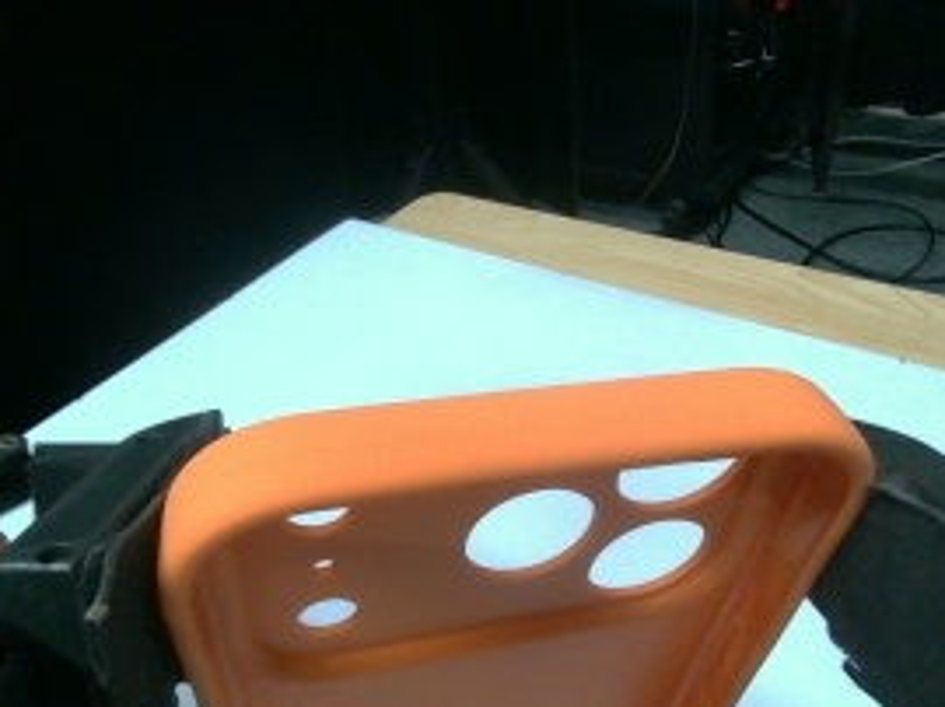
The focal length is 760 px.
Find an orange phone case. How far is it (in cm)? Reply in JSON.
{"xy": [467, 680], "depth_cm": 9.4}
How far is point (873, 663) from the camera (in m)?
0.082
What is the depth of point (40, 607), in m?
0.064
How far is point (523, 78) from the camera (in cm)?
146.4
